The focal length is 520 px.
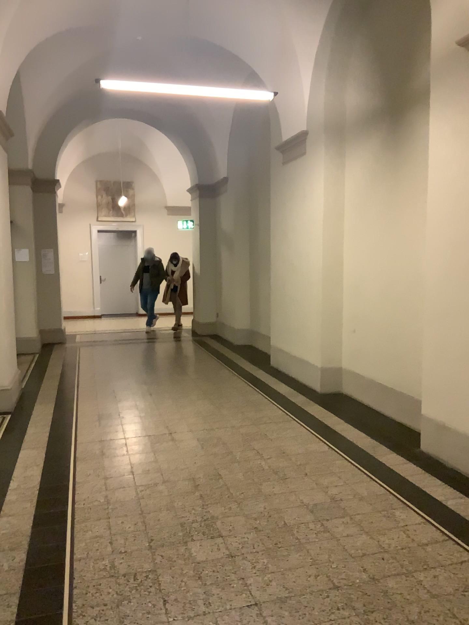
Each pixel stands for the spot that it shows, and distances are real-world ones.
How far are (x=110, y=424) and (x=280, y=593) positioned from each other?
2671 millimetres

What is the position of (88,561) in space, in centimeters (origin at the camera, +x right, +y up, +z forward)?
(-75, -132, 268)

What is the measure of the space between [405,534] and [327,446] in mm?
1368

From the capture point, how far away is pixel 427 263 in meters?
4.11

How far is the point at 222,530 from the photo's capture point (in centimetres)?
298

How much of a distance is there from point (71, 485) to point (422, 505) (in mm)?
2309

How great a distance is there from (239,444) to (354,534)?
5.06ft

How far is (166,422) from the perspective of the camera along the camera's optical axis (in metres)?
4.83

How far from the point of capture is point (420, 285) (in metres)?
4.36

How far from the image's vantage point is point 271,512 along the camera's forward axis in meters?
3.18

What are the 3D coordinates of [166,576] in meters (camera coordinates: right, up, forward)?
(-0.33, -1.33, 2.56)

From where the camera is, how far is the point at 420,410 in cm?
429

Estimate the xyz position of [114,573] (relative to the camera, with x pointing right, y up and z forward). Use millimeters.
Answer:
(-587, -1327, 2578)

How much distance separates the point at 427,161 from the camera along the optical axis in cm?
402

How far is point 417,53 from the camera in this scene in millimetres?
4668

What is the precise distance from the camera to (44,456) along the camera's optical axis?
13.2ft

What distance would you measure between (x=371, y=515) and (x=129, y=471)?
1.71 meters
